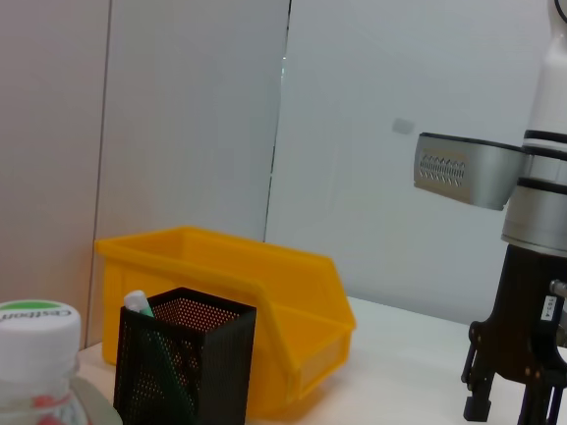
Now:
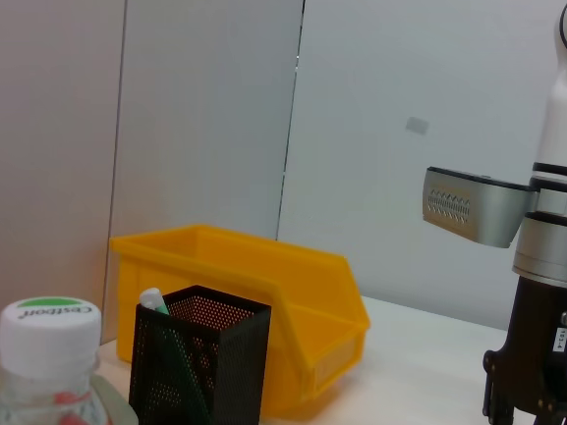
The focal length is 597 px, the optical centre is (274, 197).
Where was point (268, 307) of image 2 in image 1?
[253, 309]
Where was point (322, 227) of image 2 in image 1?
[309, 228]
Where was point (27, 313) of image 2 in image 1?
[5, 317]
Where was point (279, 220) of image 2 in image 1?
[266, 221]
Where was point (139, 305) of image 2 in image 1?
[123, 308]
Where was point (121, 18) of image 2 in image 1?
[105, 19]
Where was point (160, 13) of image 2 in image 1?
[145, 14]
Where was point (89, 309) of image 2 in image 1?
[69, 312]
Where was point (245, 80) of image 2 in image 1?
[231, 82]
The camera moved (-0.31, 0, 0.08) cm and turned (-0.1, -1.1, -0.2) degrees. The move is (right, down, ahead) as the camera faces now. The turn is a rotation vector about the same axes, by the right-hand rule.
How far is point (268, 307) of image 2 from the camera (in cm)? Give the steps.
Same point in image 1: (253, 309)
Lens distortion: small
Corrected for the turn = (253, 309) rotated by (0.1, 1.1, 0.2) degrees = (264, 308)
Parallax in x = 264 − 268 = -4 px, too small to triangulate
Estimated depth ≈ 44.1 cm
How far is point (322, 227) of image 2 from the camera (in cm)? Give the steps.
Same point in image 1: (309, 228)
Lens distortion: small
Corrected for the turn = (309, 228) rotated by (0.1, 1.1, 0.2) degrees = (320, 227)
Parallax in x = 320 − 322 = -2 px, too small to triangulate
Estimated depth ≈ 94.8 cm
